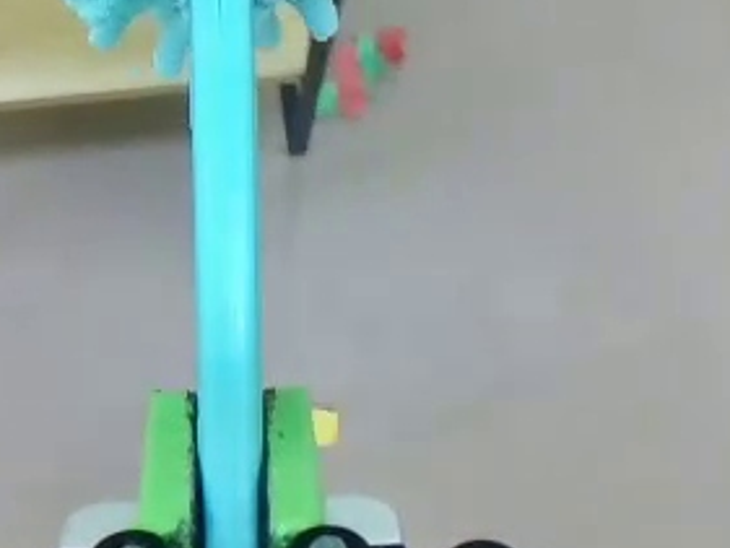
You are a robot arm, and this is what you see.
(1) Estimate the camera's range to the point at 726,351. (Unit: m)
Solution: 0.648 metres.
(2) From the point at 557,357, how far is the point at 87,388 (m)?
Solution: 0.312 metres.
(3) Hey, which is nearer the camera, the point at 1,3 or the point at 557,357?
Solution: The point at 1,3.
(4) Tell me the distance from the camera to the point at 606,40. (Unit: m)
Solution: 0.657 metres.
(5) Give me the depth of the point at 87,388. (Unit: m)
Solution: 0.583 metres.
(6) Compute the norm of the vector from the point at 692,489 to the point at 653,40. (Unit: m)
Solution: 0.323 metres.
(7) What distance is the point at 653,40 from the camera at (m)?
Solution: 0.663 metres.
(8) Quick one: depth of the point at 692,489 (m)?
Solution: 0.635 metres.
